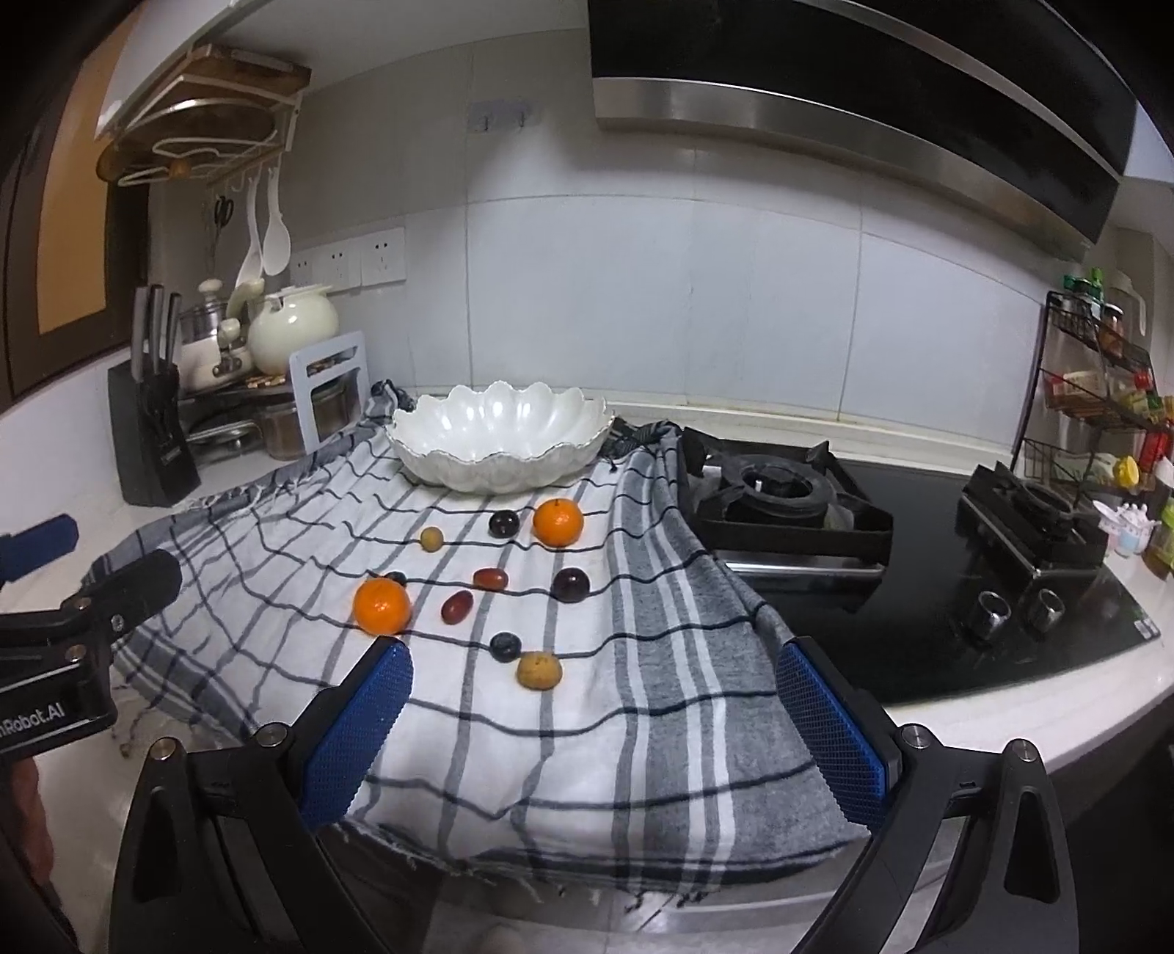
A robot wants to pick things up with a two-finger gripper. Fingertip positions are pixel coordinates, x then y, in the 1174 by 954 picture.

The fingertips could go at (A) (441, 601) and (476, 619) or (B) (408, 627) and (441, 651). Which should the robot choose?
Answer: A

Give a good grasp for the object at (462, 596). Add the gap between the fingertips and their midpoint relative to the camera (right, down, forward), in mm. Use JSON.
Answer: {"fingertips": [[433, 600], [484, 621]], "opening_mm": 50, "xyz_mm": [-102, 80, 325]}

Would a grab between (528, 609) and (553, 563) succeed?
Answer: No

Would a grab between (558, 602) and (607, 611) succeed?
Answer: No

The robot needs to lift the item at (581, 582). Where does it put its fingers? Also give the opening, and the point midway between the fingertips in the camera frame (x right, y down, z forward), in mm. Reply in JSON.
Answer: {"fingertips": [[547, 588], [594, 597]], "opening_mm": 38, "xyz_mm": [-18, 68, 344]}

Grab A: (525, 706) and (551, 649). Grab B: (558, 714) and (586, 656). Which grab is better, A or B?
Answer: A

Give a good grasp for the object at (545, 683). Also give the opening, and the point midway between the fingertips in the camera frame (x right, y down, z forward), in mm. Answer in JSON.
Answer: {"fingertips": [[523, 704], [555, 651]], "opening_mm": 48, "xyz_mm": [-34, 109, 272]}

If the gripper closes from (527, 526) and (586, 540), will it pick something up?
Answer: Yes

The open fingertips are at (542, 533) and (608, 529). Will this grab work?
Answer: No

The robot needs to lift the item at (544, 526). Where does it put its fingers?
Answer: [[520, 539], [594, 522]]

